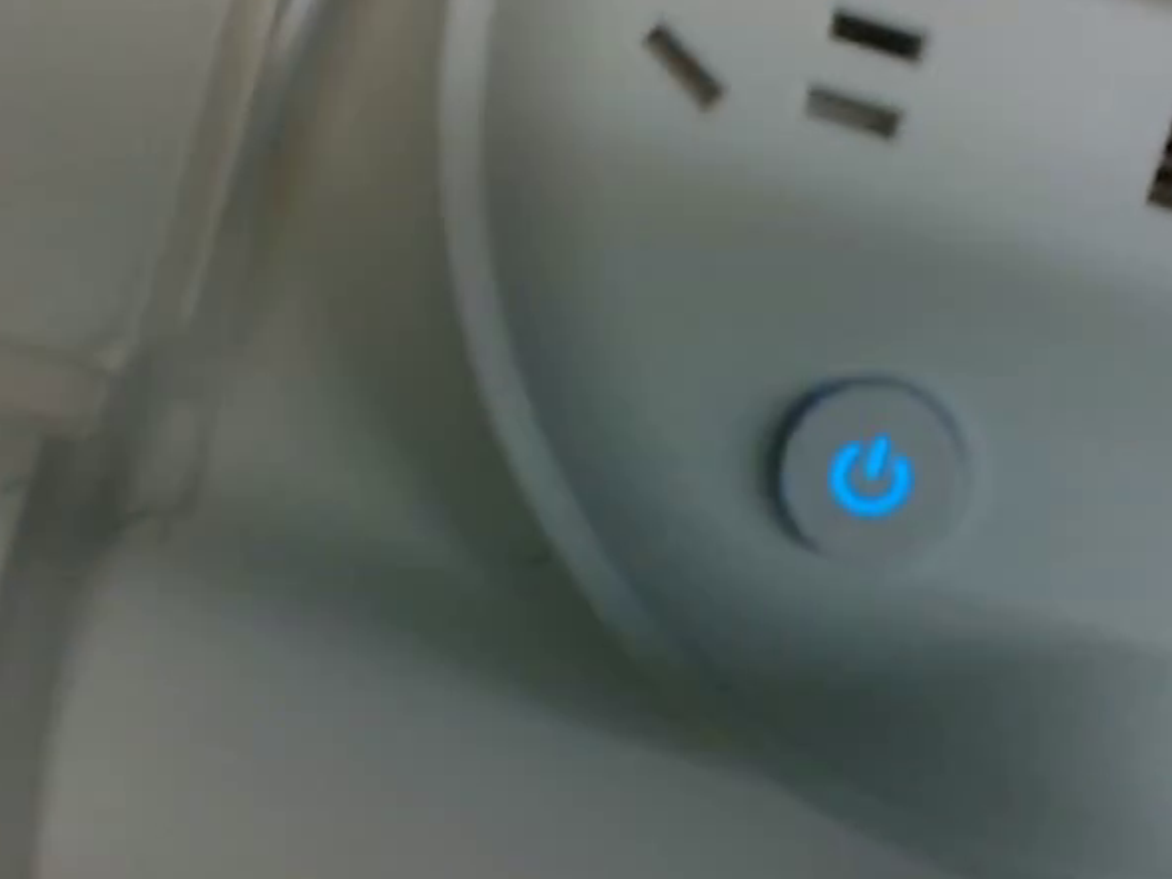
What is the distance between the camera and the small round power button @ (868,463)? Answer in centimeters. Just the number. 14.7
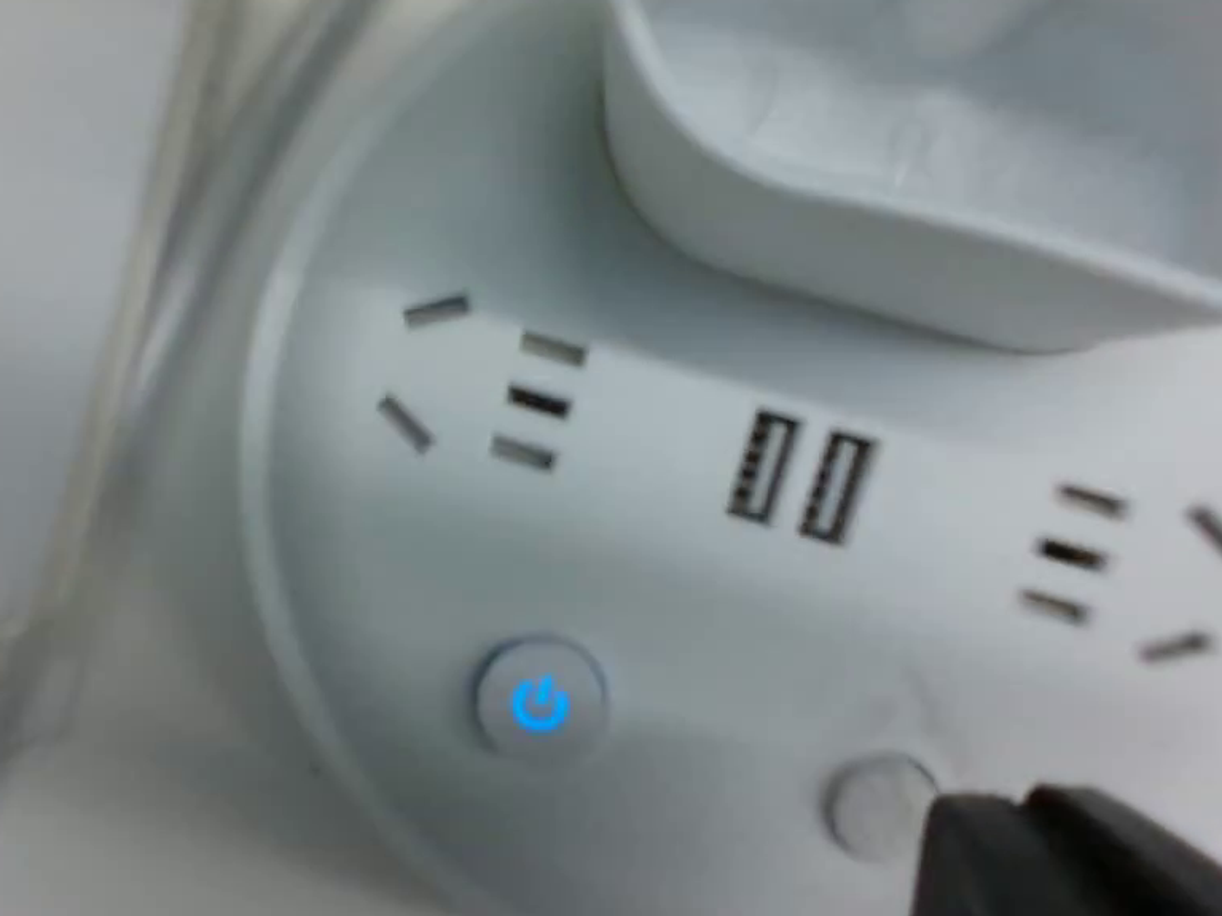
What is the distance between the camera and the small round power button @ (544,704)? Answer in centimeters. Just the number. 16.9
